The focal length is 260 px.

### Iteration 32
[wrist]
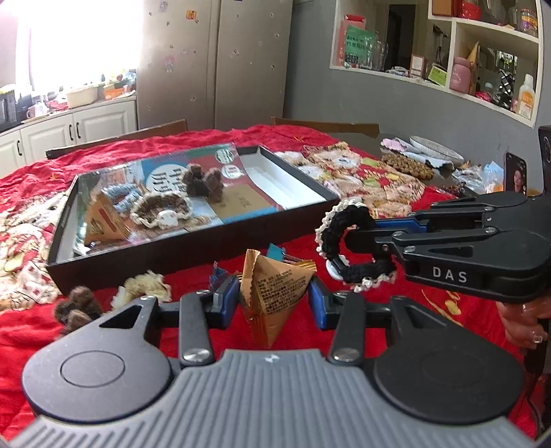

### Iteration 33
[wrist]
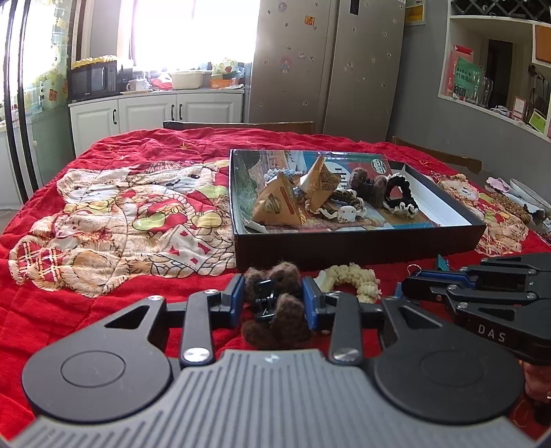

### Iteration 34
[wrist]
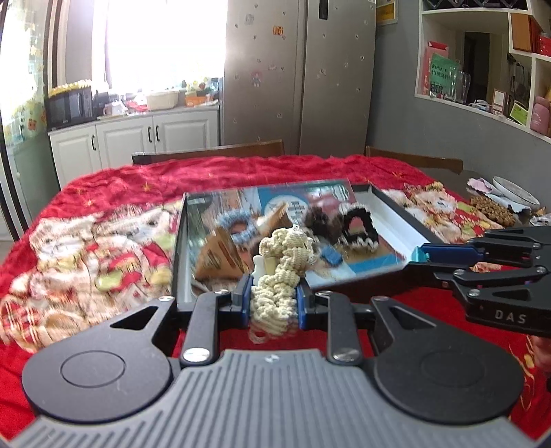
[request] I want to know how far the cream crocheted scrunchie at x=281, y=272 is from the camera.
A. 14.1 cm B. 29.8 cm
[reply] A. 14.1 cm
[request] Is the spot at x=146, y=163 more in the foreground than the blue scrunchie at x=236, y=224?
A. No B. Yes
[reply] A. No
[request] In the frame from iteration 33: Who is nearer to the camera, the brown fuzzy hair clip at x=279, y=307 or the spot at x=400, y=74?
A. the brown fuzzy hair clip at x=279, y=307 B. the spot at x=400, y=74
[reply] A. the brown fuzzy hair clip at x=279, y=307
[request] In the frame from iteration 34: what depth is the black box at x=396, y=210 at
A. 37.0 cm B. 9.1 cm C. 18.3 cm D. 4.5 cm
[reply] A. 37.0 cm
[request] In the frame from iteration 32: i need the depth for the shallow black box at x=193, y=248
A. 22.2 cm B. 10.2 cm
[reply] A. 22.2 cm
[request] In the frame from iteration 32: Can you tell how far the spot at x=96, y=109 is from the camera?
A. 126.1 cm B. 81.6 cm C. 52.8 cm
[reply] A. 126.1 cm
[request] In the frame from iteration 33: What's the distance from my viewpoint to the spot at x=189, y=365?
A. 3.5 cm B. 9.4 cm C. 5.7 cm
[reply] C. 5.7 cm
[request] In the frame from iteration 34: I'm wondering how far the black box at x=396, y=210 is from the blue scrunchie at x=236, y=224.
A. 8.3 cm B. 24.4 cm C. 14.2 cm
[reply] B. 24.4 cm
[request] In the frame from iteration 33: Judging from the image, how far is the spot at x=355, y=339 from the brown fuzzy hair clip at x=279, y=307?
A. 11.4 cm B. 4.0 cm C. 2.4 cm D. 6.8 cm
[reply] D. 6.8 cm
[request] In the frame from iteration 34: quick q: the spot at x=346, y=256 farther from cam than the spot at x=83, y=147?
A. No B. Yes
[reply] A. No
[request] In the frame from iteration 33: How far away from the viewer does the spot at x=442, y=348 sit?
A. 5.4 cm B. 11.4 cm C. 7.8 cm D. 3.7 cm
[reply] A. 5.4 cm
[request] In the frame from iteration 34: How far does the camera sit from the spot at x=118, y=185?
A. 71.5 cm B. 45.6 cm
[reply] B. 45.6 cm
